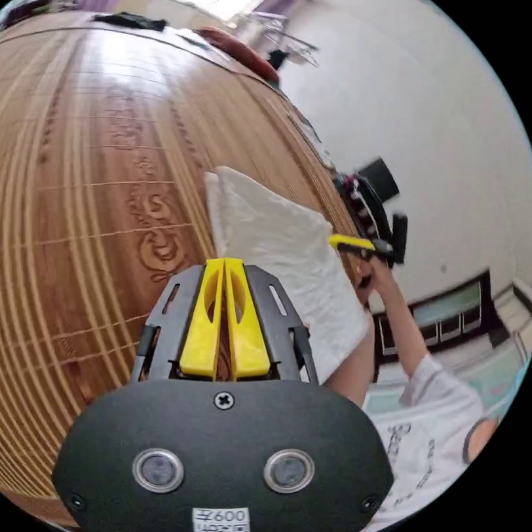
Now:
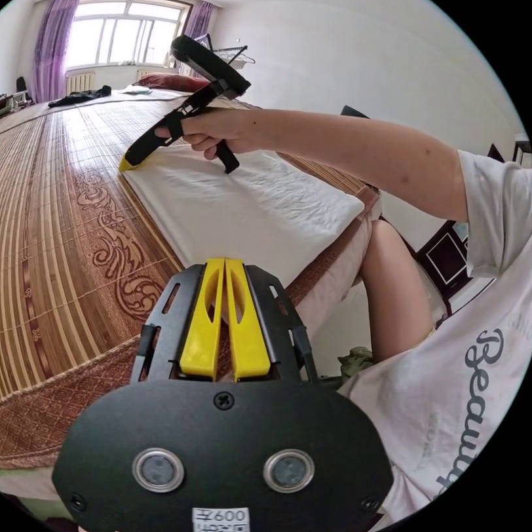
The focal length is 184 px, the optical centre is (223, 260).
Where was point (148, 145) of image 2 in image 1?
moved
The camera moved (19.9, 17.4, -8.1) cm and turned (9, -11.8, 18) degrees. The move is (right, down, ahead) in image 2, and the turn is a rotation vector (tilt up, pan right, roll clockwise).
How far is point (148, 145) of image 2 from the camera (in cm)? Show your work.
Match in image 1: it moved, so can't triangulate
Estimated depth: about 34.7 cm
